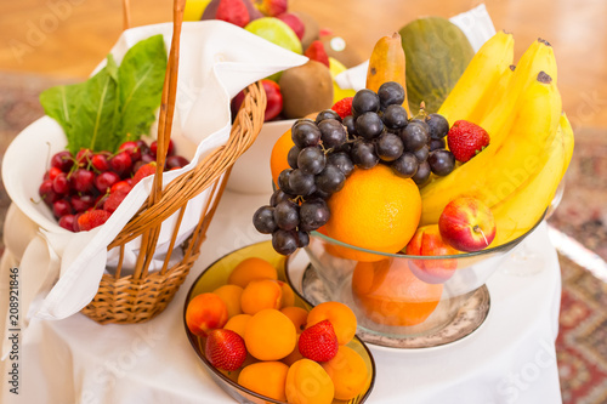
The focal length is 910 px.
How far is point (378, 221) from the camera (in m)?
0.70
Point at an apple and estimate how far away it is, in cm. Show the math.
Location: (431, 248)
Opposite edges: (420, 227), (441, 283)
Apparent span = sqrt((441 - 420)^2 + (283 - 227)^2) = 60 px
Physical span: about 4.7 cm
Depth = focal length * physical span / apparent span = 910 * 4.7 / 60 = 71.3 cm
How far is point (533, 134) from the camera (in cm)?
72.2
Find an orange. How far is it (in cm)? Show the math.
Location: (374, 212)
Opposite edges: (335, 249), (412, 181)
Apparent span = sqrt((412 - 335)^2 + (249 - 181)^2) = 103 px
Physical span: about 7.9 cm
Depth = focal length * physical span / apparent span = 910 * 7.9 / 103 = 69.8 cm
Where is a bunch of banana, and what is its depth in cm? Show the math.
Location: (510, 135)
Opposite edges: (495, 244), (510, 35)
Apparent span = sqrt((510 - 495)^2 + (244 - 35)^2) = 210 px
Physical span: about 17.0 cm
Depth = focal length * physical span / apparent span = 910 * 17.0 / 210 = 73.7 cm
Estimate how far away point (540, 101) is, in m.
0.72
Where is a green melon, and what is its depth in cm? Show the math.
Location: (434, 60)
Opposite edges: (426, 111), (440, 17)
Apparent span = sqrt((440 - 426)^2 + (111 - 17)^2) = 95 px
Physical span: about 10.6 cm
Depth = focal length * physical span / apparent span = 910 * 10.6 / 95 = 101.5 cm
